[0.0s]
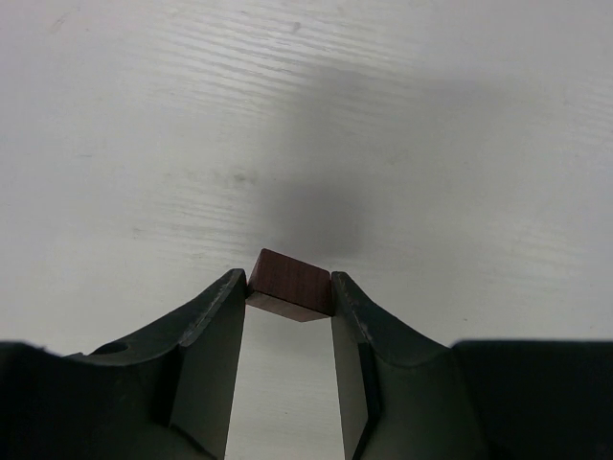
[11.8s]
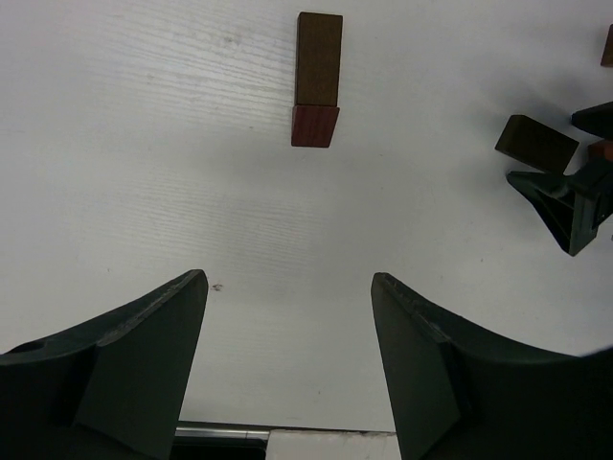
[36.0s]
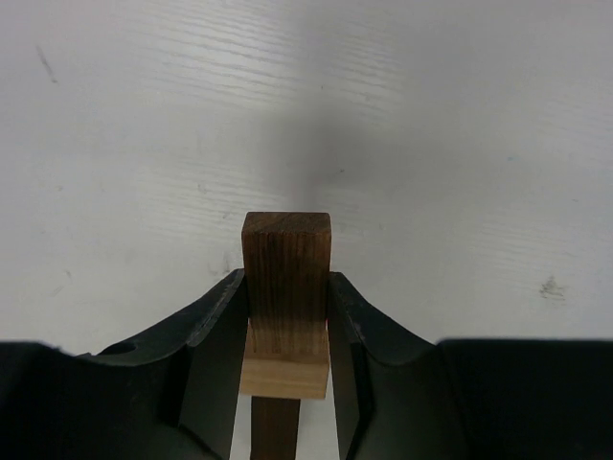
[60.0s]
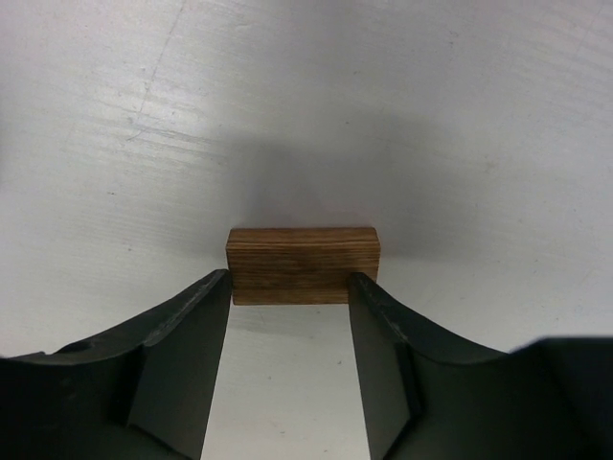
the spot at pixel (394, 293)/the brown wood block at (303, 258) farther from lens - The spot at pixel (394, 293)
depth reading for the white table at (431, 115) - 129 millimetres
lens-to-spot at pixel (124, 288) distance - 169 millimetres
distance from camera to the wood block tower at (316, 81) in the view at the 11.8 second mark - 250 millimetres
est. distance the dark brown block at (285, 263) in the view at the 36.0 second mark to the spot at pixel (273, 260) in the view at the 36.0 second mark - 4 millimetres
